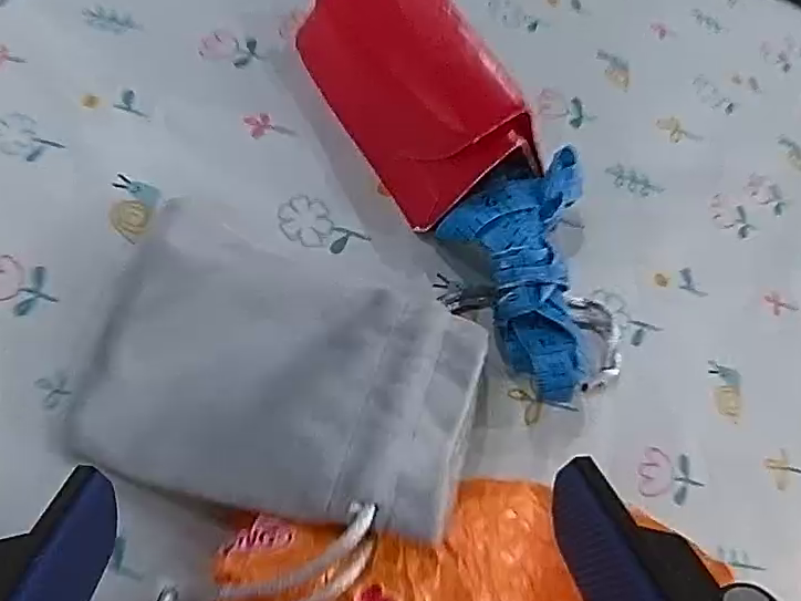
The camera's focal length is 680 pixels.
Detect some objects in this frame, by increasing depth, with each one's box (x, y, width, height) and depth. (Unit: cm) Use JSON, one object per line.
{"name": "gray drawstring pouch", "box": [67, 199, 421, 343], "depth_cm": 16.1}
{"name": "blue cord bundle", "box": [434, 147, 151, 256], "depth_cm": 18.7}

